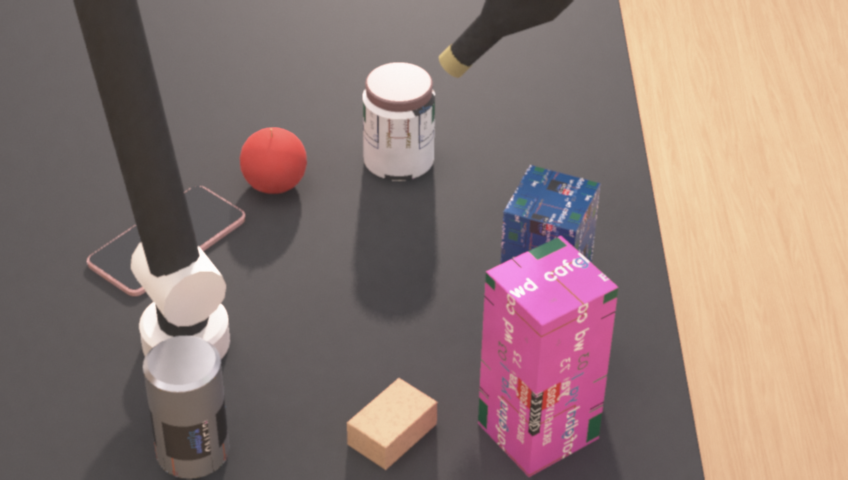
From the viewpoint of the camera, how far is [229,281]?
164.8 cm

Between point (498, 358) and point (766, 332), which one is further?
point (766, 332)

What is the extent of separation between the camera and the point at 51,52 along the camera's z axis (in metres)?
1.932

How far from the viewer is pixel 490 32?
1585 mm

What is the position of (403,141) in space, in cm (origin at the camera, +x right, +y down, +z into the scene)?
(-2.2, -10.4, 172.3)

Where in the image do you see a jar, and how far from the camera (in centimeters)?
(398, 121), 170.5 centimeters

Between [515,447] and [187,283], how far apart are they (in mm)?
331

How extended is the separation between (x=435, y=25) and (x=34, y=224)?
560 millimetres

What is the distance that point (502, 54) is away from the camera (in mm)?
1941

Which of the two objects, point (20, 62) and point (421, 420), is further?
point (20, 62)

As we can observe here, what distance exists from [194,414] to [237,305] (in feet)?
0.782

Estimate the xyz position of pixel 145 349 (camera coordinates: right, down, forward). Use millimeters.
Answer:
(-265, 104, 1552)

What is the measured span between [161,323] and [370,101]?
34.1cm

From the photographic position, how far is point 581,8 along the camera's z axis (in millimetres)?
2015

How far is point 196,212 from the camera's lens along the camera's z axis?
1.712 meters

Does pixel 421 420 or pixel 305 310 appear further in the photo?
pixel 305 310

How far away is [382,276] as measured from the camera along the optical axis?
5.433 ft

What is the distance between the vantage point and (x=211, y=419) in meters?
1.417
